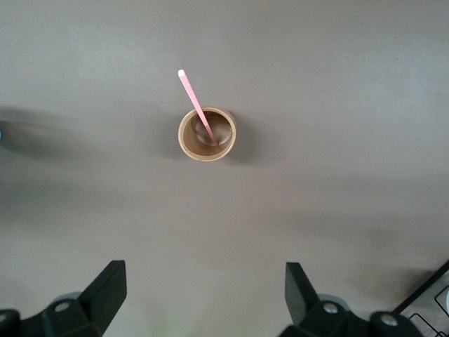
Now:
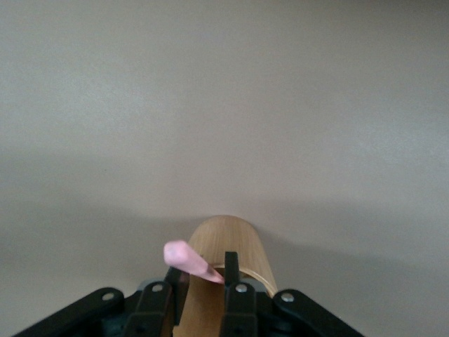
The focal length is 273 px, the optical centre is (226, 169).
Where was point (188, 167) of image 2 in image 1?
[189, 79]
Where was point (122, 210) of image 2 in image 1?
[153, 110]
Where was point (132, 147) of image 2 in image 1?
[155, 70]
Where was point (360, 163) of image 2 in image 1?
[290, 67]
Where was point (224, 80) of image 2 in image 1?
[204, 23]
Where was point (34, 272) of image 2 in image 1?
[107, 152]
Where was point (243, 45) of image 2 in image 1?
[214, 0]
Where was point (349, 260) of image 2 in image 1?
[288, 127]
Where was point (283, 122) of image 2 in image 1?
[242, 46]
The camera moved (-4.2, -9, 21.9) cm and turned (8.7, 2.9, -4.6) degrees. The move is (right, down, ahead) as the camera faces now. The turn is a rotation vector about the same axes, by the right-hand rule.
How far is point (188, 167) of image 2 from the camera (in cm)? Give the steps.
Match in image 1: (189, 79)
Lens distortion: small
Without the rotation = (189, 79) rotated by (-8.7, -2.9, 4.6) degrees = (182, 119)
Shift in y = 119 - 167 = -48 px
Pixels from centre = 119 - 169 = -50 px
Depth = (focal length * move down - pixels from centre * move ahead) / shift = (273 * (-9) - (-50) * 21.9) / (-48) = (-2457 - (-1095)) / (-48) = -1362 / (-48) = 28.4 cm
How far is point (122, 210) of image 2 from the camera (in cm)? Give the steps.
Match in image 1: (153, 110)
Lens distortion: small
Without the rotation = (153, 110) rotated by (-8.7, -2.9, 4.6) degrees = (143, 146)
Shift in y = 146 - 210 = -64 px
Pixels from centre = 146 - 169 = -23 px
Depth = (focal length * move down - pixels from centre * move ahead) / shift = (273 * (-9) - (-23) * 21.9) / (-64) = (-2457 - (-503.7)) / (-64) = -1953.3 / (-64) = 30.5 cm
